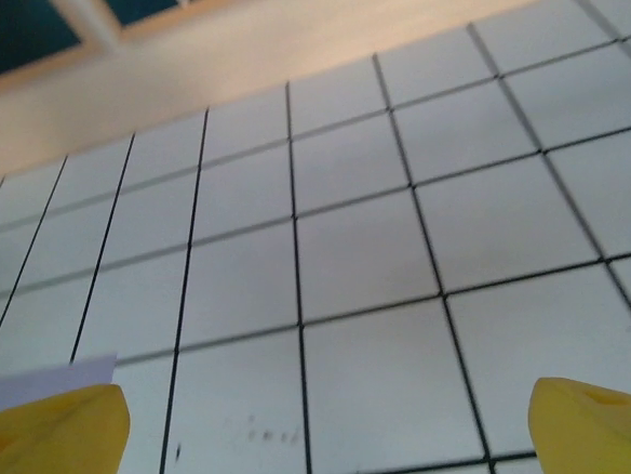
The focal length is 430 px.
From the camera, how far is the surface at (556, 370)? In centimeters, please. A rough figure will do.
Answer:
24 centimetres
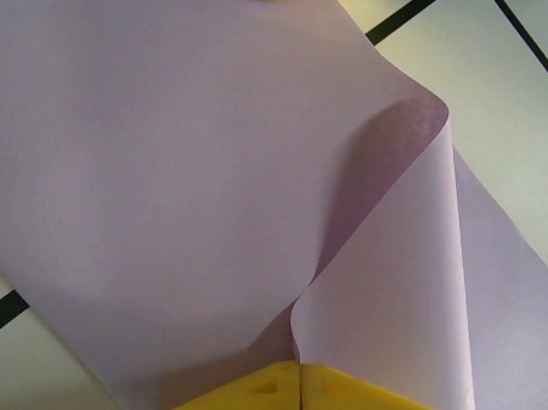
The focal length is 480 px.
From the camera, how far is the surface at (11, 360)? In centimeters, please. A rough figure will do.
Answer:
8 centimetres
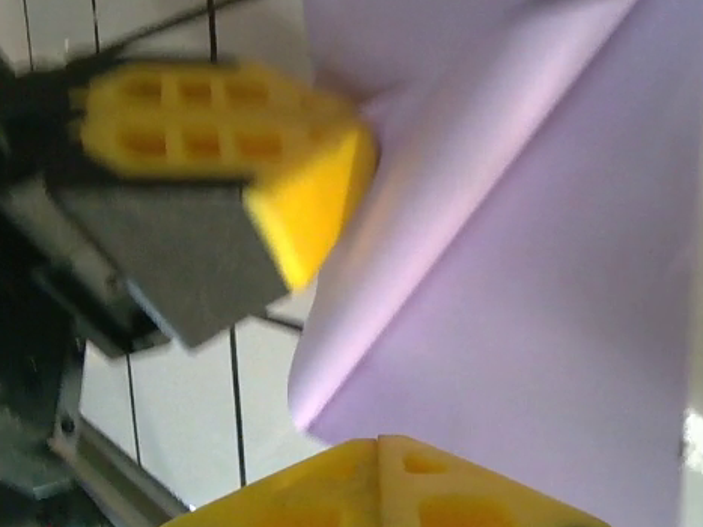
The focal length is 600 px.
From the camera, how far is the surface at (384, 176)? In centimeters, please. A rough figure will do.
Answer:
14 centimetres
